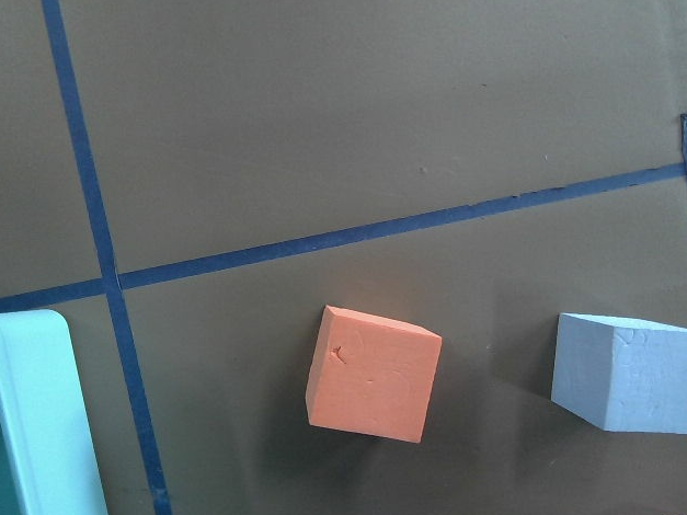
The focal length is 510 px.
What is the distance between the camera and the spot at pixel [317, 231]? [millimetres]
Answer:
approx. 328 millimetres
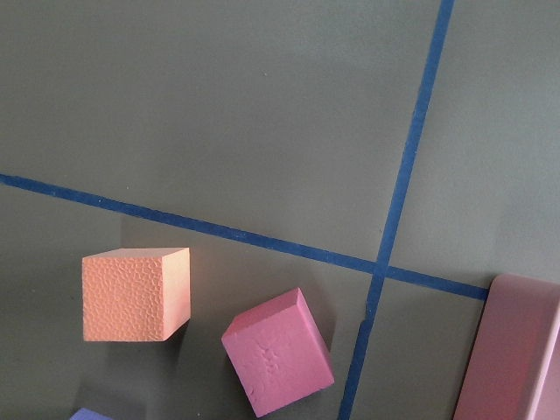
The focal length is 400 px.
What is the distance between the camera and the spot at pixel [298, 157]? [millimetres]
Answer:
approx. 337 millimetres
